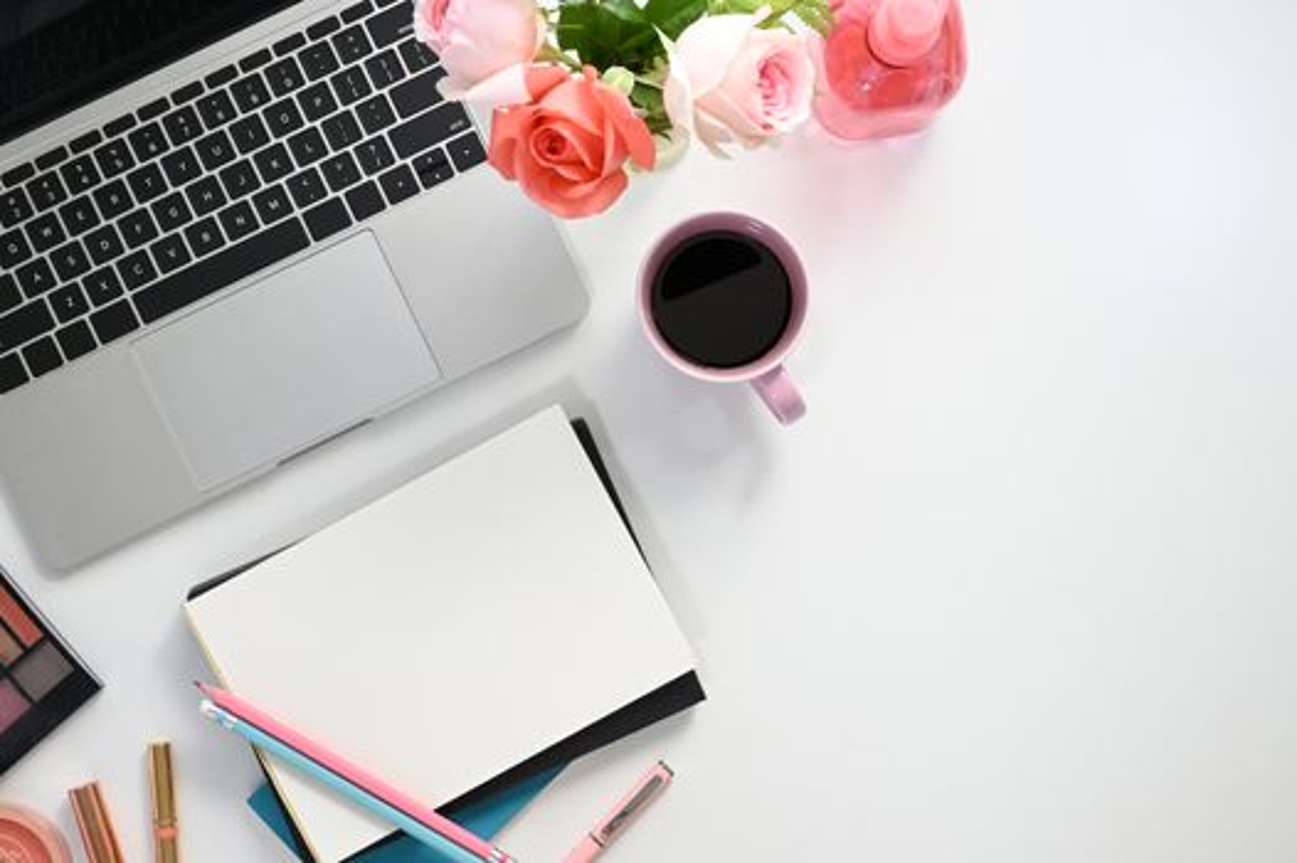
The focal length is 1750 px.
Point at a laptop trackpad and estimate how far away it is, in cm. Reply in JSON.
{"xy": [287, 361], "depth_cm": 91.1}
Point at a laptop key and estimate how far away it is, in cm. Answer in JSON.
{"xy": [223, 269], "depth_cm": 91.0}
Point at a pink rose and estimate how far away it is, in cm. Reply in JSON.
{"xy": [570, 141], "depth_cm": 71.2}
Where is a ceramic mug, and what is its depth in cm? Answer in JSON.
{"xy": [726, 302], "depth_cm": 88.3}
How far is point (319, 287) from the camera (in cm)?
91.0
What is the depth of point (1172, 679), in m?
0.937
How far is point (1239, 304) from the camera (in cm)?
94.0
